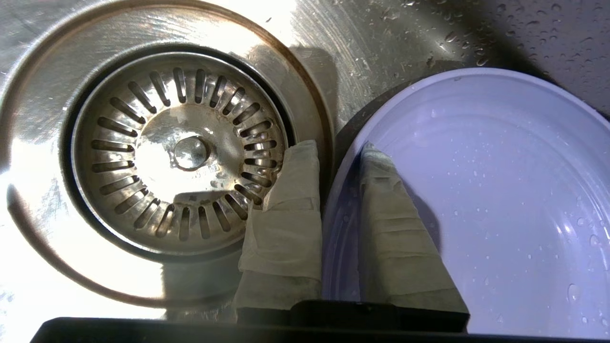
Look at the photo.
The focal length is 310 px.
> What depth does the camera see the point at (108, 117) at?
14.0cm
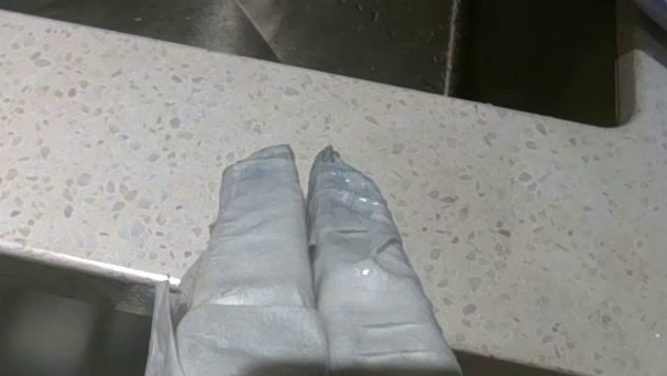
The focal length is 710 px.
> What depth does the camera see the point at (307, 15) at?
58.0cm
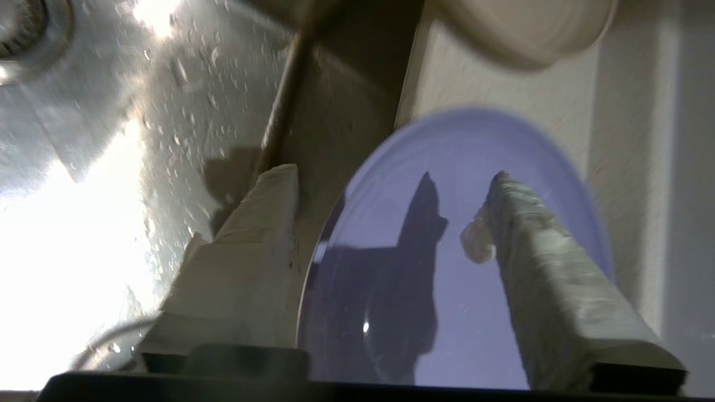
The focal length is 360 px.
> What depth does the camera see the point at (219, 190) at?
34.0cm
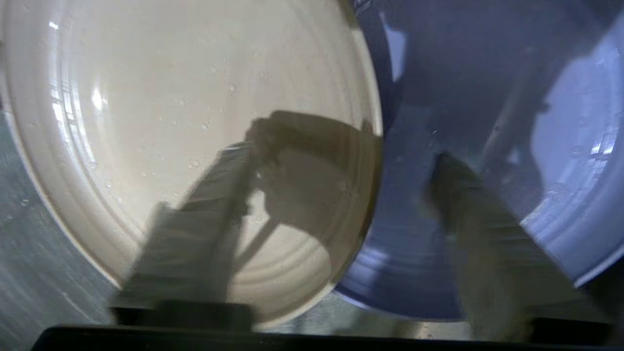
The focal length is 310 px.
> What depth does the camera see the point at (506, 18) at?
14.1cm
